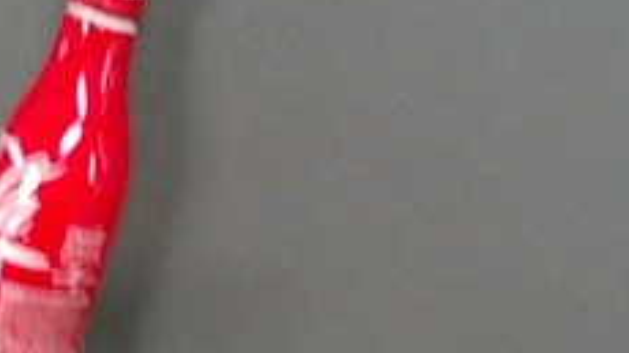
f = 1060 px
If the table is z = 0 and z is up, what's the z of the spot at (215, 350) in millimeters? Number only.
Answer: 0
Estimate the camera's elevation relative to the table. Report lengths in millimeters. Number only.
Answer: 429
